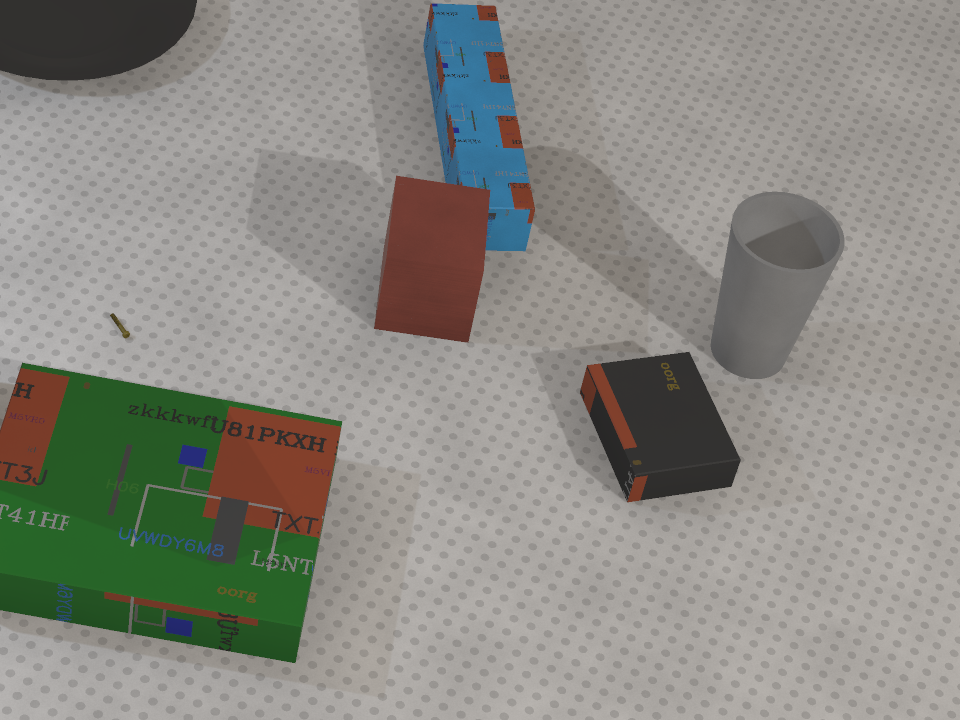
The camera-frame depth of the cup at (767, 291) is 1.52 m.
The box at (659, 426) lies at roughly 1.51 m from the camera.
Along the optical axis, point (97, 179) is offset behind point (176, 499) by 0.21 m.
